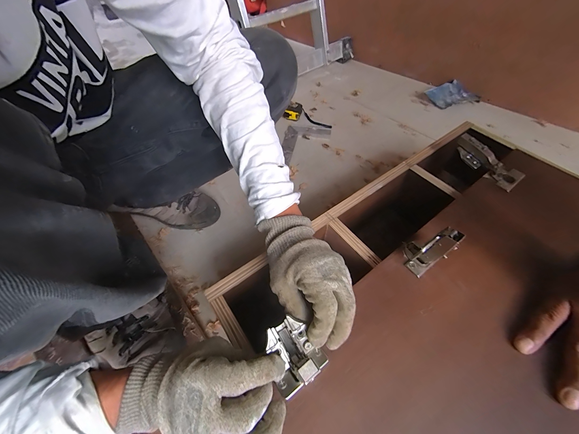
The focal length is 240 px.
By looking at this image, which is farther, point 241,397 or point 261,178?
point 261,178

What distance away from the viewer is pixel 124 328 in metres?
0.354

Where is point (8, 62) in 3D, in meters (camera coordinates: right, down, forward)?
(-0.174, -0.096, 0.151)

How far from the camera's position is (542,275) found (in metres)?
0.309

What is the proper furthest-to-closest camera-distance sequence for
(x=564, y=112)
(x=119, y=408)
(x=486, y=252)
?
(x=564, y=112) → (x=486, y=252) → (x=119, y=408)

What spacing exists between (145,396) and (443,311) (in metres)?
0.333

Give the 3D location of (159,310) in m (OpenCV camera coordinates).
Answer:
(-0.206, 0.149, 0.386)

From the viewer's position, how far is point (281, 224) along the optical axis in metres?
0.297

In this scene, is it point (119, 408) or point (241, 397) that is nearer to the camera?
point (241, 397)

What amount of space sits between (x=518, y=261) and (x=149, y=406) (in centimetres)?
47.0

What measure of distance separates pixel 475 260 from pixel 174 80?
0.488m

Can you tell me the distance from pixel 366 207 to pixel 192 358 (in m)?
0.500

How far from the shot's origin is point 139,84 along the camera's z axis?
0.324 metres

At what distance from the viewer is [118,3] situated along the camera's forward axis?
0.209 metres

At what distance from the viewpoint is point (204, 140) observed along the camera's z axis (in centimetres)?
41.2

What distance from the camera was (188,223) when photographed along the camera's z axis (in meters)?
0.545

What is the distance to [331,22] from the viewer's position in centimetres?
106.5

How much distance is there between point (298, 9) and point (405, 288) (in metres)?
0.944

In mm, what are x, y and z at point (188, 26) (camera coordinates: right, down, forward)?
(-99, -186, 237)

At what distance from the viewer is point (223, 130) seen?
0.306 m

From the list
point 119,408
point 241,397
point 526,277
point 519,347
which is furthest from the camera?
point 526,277

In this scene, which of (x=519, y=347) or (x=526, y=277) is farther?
(x=526, y=277)

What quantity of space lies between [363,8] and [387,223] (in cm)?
95.6
